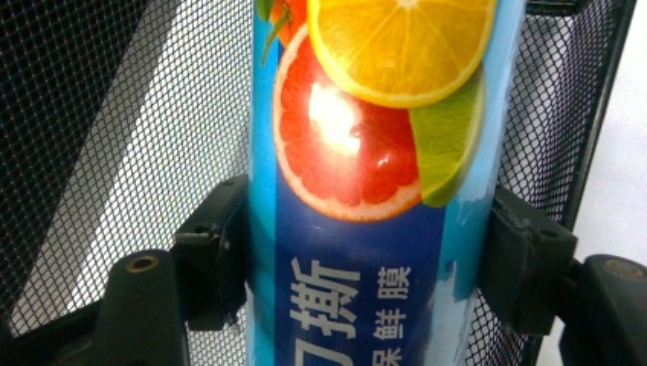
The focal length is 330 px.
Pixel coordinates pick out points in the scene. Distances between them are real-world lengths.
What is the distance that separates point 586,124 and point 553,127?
44 millimetres

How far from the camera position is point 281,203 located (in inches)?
2.55

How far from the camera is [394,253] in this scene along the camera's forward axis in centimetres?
6.3

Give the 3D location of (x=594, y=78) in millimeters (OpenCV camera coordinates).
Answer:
(91, -35, 111)

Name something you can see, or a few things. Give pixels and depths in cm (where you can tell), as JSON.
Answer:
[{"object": "mesh", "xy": [115, 115]}, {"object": "box", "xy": [366, 189], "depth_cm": 6.0}]

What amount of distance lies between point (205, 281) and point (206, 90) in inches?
7.05

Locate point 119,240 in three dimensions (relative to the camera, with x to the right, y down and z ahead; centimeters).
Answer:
(-14.2, 4.0, 23.0)

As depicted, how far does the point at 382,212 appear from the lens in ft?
0.200

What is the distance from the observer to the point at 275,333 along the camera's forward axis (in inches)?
2.87

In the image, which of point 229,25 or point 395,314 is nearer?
point 395,314

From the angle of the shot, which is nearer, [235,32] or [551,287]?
[551,287]

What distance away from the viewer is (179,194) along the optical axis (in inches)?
8.63

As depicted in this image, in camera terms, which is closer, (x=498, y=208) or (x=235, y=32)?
(x=498, y=208)

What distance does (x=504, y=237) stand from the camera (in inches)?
2.96

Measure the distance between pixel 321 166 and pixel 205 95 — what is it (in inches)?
7.30

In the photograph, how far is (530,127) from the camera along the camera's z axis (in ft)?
0.508

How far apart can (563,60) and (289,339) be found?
168 millimetres

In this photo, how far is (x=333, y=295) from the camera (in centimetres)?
6.5
